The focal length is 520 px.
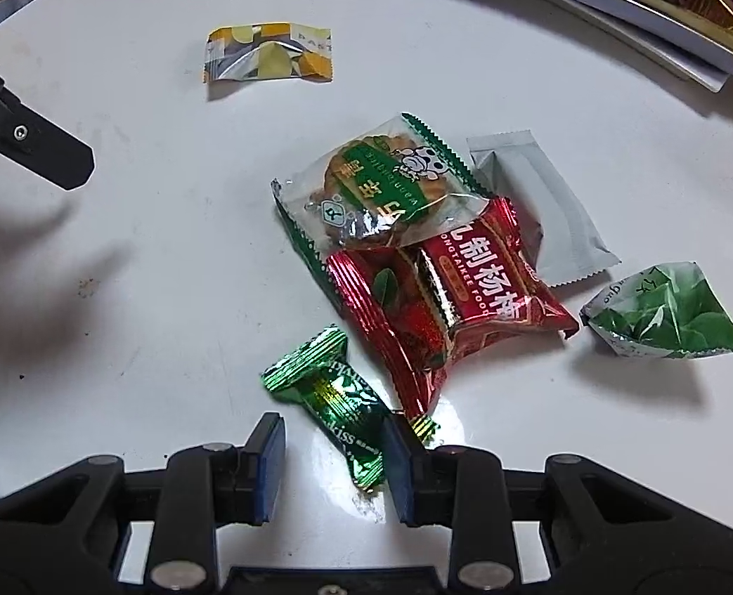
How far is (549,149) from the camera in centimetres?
24.6

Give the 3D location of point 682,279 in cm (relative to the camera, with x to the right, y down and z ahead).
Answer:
(12.5, -0.7, 18.0)

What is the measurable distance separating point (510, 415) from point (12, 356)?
0.21 metres

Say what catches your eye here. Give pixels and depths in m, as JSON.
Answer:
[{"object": "green foil candy", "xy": [334, 400], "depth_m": 0.179}, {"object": "green biscuit pack", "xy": [381, 180], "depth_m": 0.207}, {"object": "green leaf packet", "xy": [667, 315], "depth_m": 0.167}, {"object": "grey sachet", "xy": [542, 208], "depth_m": 0.201}, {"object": "yellow-and-silver packet", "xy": [268, 56], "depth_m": 0.266}]

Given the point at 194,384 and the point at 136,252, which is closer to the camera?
the point at 194,384

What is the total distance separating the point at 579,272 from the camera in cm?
19.6

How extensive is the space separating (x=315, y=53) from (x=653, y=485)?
0.895ft

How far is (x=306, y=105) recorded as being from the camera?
26.4 cm

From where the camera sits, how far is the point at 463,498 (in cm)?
7.8

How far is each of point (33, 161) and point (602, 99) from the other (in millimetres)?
284

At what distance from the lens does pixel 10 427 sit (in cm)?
18.2

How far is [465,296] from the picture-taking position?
0.17 metres

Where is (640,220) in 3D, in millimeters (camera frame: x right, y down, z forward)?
(131, -36, 225)

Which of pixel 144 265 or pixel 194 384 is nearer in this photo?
pixel 194 384

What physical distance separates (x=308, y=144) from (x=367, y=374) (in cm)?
12.2

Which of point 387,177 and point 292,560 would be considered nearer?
point 292,560

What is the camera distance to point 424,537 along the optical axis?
164 mm

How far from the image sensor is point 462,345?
180 mm
